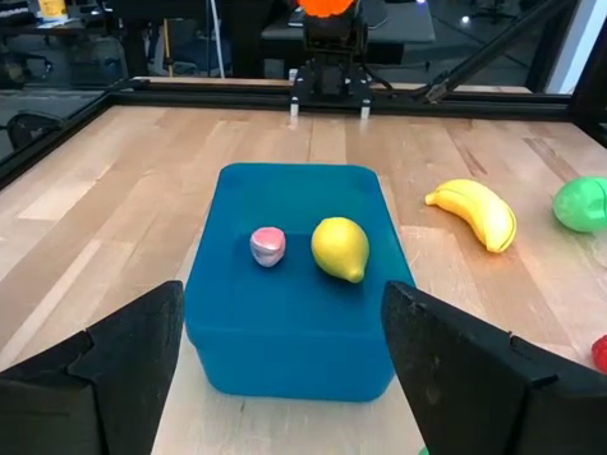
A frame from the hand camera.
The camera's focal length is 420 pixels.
What gripper opening do I need for the yellow fruit near (x=339, y=237)?
Around 0.042 metres.
Could you estimate how far the yellow fruit near (x=339, y=237) is from the camera?
Around 0.308 metres.
